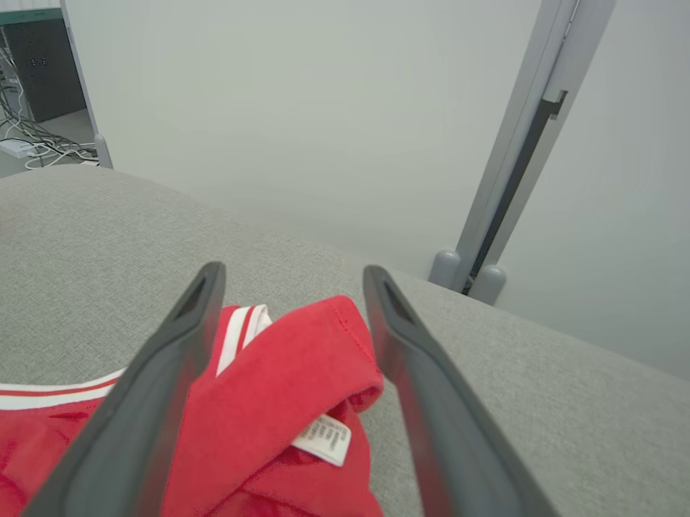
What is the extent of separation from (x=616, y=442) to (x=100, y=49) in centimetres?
107.0

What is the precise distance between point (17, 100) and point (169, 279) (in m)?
2.054

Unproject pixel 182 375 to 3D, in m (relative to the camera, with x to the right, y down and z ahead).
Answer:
(-0.034, 0.025, 0.070)

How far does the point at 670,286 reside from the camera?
488 mm

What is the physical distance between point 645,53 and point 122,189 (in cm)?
62.8

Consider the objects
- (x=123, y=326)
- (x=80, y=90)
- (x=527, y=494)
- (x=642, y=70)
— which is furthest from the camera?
(x=80, y=90)

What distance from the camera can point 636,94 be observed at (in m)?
0.408

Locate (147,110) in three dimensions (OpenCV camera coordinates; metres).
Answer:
(-0.460, -0.347, 0.756)

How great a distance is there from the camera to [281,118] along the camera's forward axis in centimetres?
61.4

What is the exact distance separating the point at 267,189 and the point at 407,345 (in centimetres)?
67.8

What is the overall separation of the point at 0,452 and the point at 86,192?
359mm

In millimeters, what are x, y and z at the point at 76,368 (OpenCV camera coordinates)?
(-170, 71, 200)

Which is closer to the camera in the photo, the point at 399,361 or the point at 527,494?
the point at 527,494

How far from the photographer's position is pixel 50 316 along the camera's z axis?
0.229 m

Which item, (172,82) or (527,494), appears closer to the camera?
(527,494)

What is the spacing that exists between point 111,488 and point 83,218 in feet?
1.307

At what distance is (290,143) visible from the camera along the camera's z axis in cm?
63.2

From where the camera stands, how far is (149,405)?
59mm

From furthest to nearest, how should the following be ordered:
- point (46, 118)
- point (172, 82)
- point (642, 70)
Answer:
point (46, 118), point (172, 82), point (642, 70)

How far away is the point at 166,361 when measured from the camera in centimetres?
6.8

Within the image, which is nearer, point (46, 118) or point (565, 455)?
point (565, 455)

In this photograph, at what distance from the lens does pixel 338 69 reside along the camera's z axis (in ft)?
1.736

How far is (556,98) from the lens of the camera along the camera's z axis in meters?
0.441
